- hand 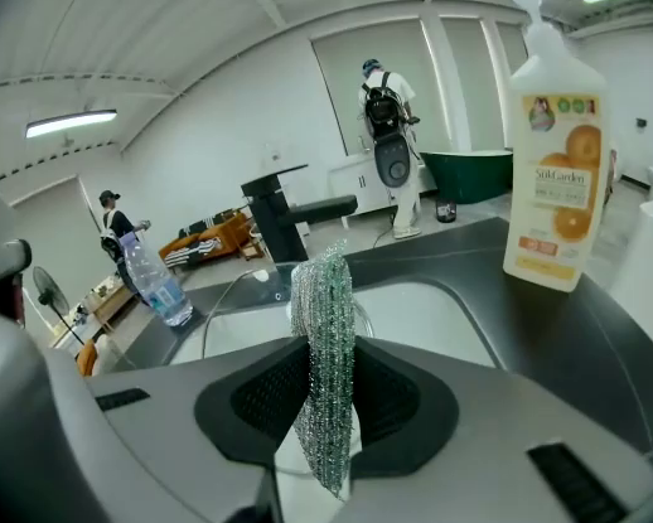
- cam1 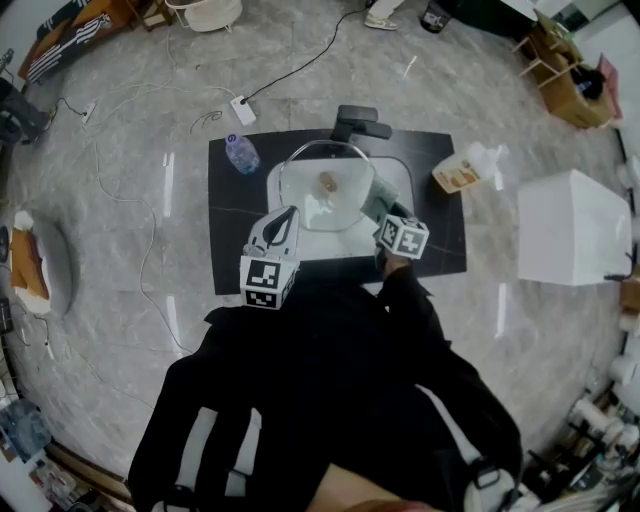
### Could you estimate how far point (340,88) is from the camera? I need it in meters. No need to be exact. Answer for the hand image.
1.9m

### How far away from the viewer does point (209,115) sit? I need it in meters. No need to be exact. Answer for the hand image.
2.1m

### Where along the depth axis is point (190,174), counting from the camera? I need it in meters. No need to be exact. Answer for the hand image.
2.5m

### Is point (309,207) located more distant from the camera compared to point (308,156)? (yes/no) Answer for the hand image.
no

